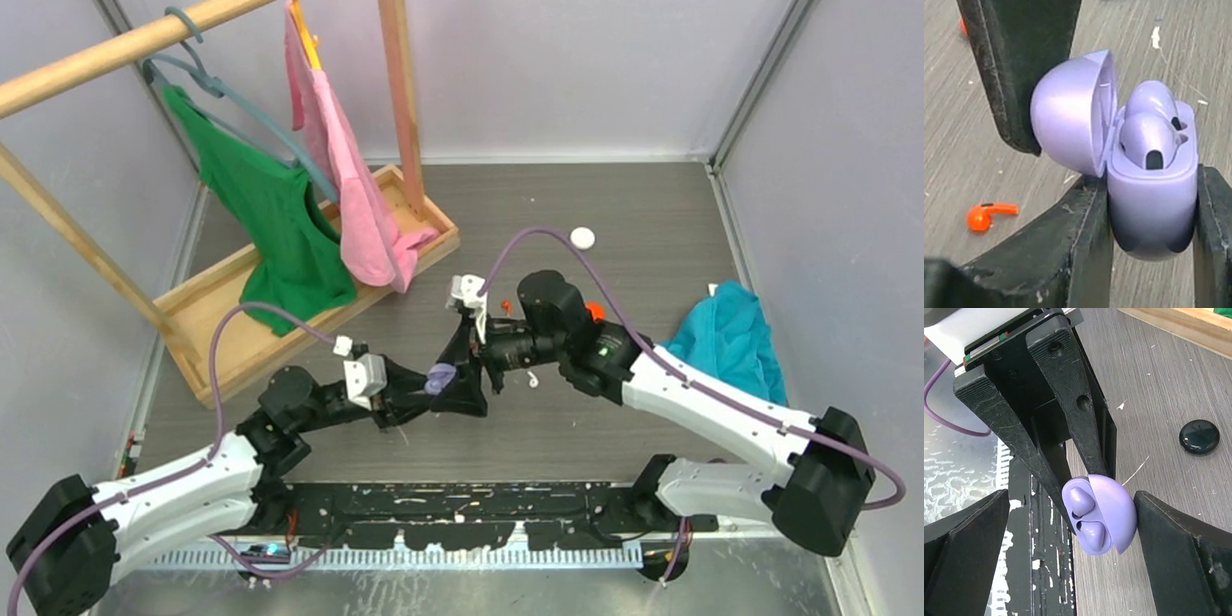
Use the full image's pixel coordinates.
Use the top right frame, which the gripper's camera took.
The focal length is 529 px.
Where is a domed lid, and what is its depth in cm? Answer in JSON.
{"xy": [1073, 112], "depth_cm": 11.2}
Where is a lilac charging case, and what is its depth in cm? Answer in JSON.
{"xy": [1151, 183], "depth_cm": 10.8}
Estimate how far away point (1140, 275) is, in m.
0.323
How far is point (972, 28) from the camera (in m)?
0.122
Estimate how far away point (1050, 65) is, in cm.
14.0
